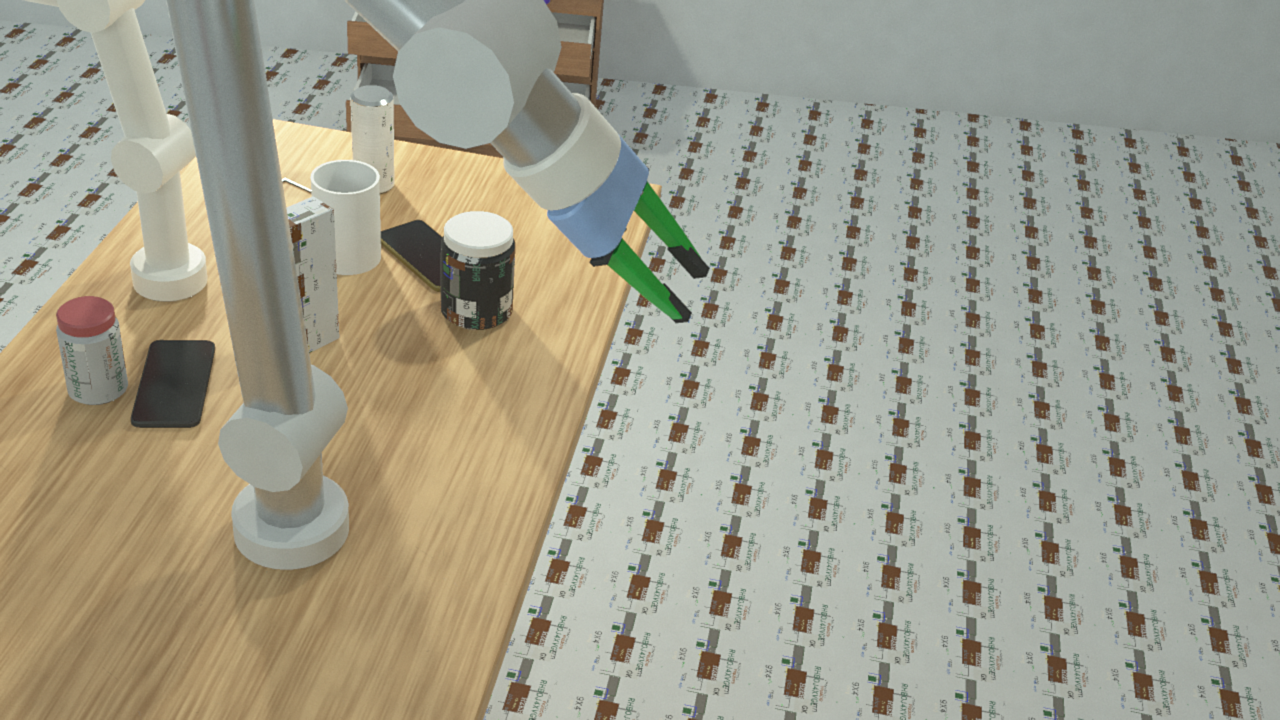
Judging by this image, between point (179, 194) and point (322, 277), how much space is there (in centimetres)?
19.9

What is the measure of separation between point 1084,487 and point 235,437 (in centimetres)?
213.3

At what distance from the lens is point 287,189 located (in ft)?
6.277

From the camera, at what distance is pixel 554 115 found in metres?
0.979

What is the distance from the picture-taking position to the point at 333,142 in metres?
2.020

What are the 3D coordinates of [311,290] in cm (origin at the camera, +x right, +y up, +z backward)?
(-35.5, 7.5, -159.9)

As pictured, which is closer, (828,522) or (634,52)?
(828,522)

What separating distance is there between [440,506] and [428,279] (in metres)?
0.387

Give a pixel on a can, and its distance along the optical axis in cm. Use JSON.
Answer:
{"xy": [374, 131], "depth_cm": 186.2}

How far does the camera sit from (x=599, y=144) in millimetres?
1000

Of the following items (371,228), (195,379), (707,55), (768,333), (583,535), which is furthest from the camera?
(707,55)

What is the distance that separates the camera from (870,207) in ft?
12.578

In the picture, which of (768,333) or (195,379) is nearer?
(195,379)

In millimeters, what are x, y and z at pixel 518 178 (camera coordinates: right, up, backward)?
(-83, 123, -1006)

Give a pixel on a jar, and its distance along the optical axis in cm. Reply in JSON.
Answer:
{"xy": [91, 350], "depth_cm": 149.4}

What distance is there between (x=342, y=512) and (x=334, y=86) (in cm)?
290.8

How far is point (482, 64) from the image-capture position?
0.921 meters

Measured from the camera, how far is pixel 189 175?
75.57 inches

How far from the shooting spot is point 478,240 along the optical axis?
64.79 inches
